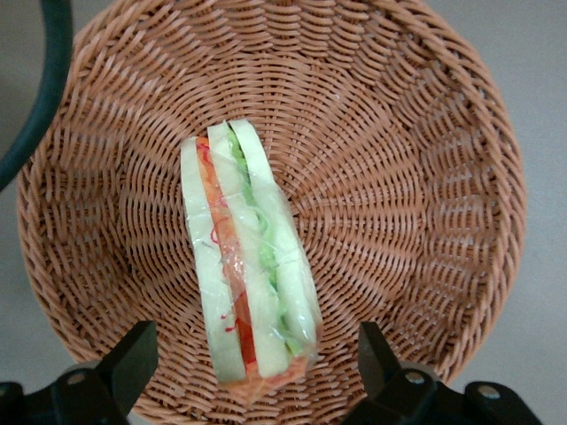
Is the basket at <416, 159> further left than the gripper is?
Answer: No
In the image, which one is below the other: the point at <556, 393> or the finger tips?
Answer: In the image, the point at <556, 393> is below the finger tips.
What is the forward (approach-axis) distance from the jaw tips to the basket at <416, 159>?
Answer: That'd be 7.9 cm.
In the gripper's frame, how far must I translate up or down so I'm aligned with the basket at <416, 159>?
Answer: It's 7.9 cm up in the gripper's frame.
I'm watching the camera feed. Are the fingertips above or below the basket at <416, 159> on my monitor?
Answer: The fingertips appear below the basket at <416, 159> in the photo.
